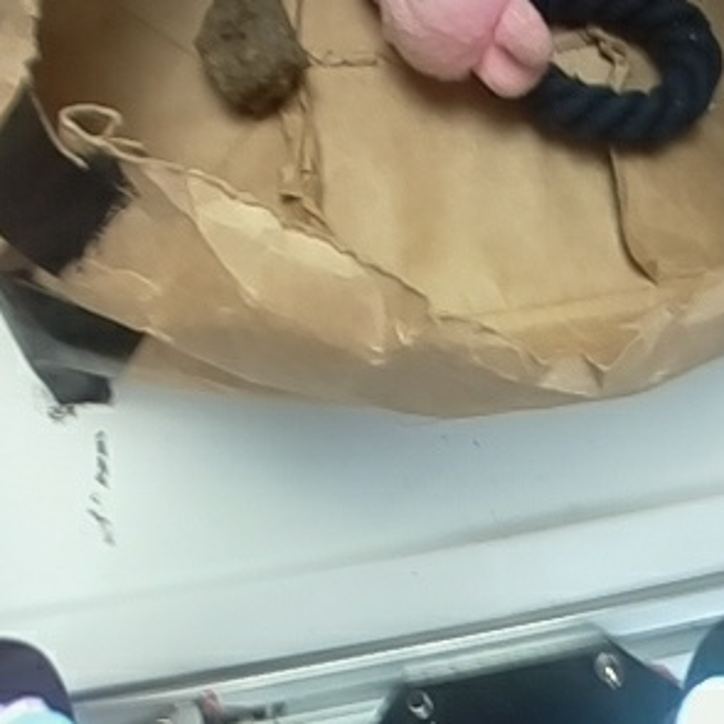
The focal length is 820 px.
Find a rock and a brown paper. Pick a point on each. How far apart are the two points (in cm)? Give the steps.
Rock: at (252, 55), depth ≈ 24.0 cm
Brown paper: at (575, 269), depth ≈ 26.7 cm
Gap across the image ≈ 11.9 cm
Depth gap = 26.7 - 24.0 = 2.7 cm
Straight-line distance = √(gap across the image² + depth gap²) = √(11.9² + 2.7²) = 12.2 cm
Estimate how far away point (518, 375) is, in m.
0.132
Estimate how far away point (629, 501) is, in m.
0.263
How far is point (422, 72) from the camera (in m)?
0.249
